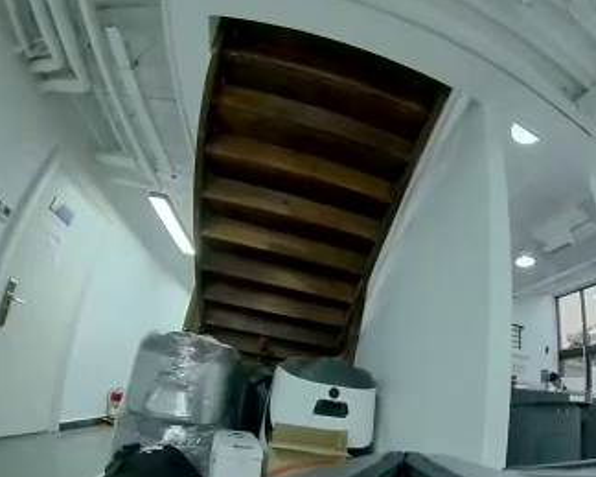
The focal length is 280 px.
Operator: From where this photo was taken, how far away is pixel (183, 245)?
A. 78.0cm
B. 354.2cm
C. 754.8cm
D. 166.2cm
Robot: B
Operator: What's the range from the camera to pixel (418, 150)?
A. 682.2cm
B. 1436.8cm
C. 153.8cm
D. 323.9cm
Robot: C
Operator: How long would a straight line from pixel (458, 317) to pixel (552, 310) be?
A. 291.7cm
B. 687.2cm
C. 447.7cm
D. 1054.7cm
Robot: B
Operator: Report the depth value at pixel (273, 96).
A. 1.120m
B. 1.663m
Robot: B
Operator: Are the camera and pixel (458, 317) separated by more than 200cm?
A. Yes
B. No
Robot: B
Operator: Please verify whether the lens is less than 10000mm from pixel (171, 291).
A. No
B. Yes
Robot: B
